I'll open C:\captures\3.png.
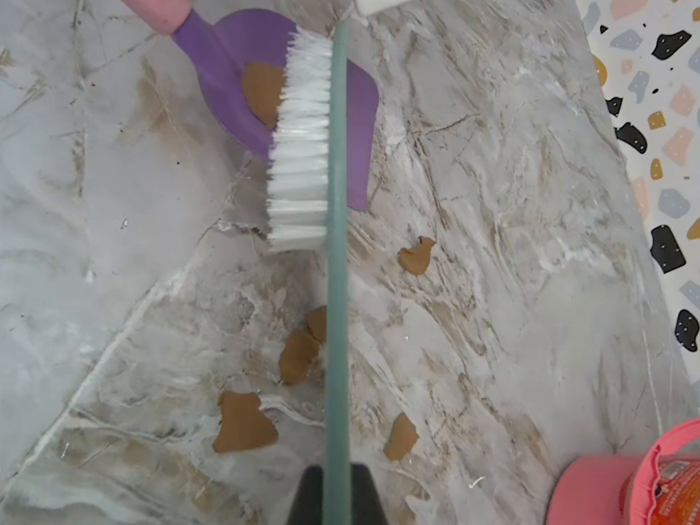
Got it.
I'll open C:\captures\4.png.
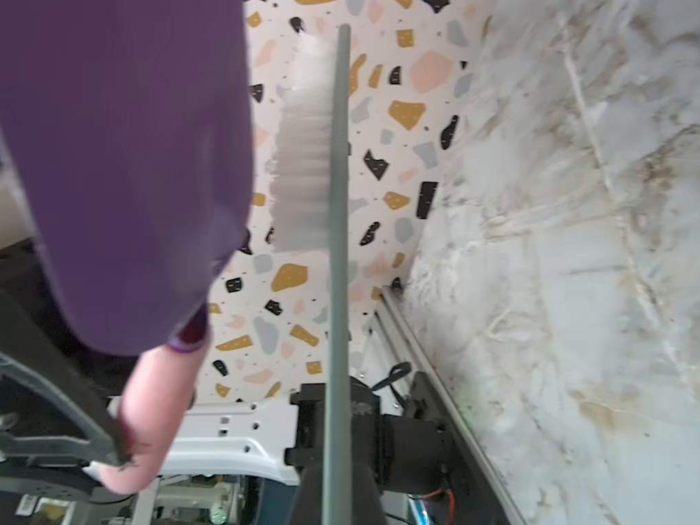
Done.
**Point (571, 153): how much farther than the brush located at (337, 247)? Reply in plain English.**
Approximately 0.271 m.

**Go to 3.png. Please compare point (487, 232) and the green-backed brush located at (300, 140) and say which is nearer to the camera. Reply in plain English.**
That would be the green-backed brush located at (300, 140).

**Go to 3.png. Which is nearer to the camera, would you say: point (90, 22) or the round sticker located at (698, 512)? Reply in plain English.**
Should be point (90, 22).

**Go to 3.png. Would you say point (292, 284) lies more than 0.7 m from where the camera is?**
No.

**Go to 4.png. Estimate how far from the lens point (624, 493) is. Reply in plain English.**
It's 0.279 m away.

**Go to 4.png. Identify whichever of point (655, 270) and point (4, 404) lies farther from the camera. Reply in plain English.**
Point (655, 270) sits farther back.

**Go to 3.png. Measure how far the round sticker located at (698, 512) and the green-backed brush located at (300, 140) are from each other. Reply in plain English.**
Looks like 0.331 m.

